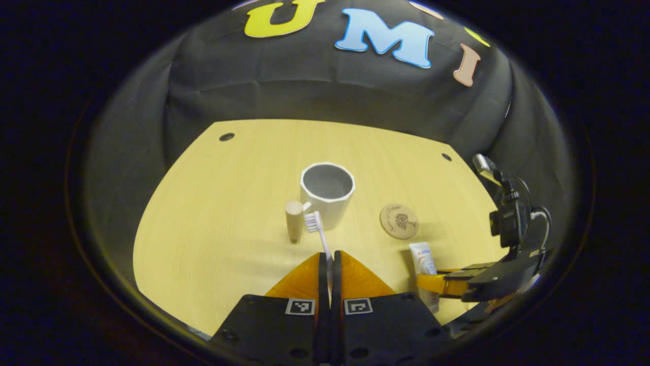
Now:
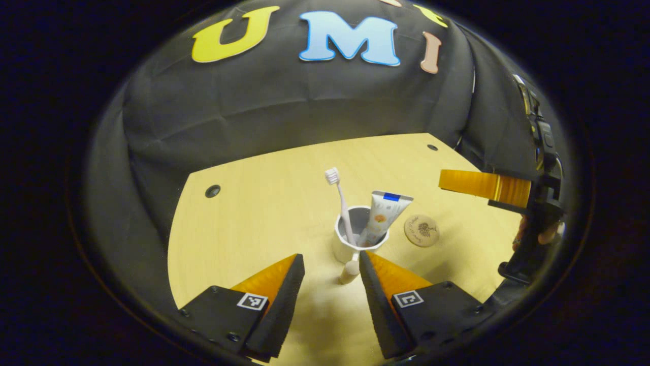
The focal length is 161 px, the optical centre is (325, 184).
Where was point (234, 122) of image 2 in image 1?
[264, 89]
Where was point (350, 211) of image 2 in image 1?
[320, 166]
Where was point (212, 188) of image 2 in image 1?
[227, 135]
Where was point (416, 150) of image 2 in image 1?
[428, 154]
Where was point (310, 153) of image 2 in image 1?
[321, 128]
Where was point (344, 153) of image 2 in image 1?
[353, 135]
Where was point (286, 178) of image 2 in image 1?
[290, 141]
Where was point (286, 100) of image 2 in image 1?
[314, 78]
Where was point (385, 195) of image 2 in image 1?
moved
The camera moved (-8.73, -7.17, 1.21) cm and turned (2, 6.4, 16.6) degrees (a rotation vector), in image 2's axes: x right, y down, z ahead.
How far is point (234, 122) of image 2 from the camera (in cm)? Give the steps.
Match in image 1: (264, 89)
Lens distortion: too large to triangulate
Depth by eye ≈ 48.2 cm
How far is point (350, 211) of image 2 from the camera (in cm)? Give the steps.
Match in image 1: (320, 166)
Lens distortion: small
Without the rotation = (320, 166) rotated by (-2, -6.4, -16.6) degrees = (298, 176)
Parallax in x = 298 - 350 = -52 px
Pixels from centre = 298 - 325 = -27 px
Depth = (focal length × move right - pixels from centre × move ahead) / parallax = (161 × (-8.73) - (-27) × 1.21) / (-52) = (-1405.53 - (-32.67)) / (-52) = -1372.86 / (-52) = 26.4 cm
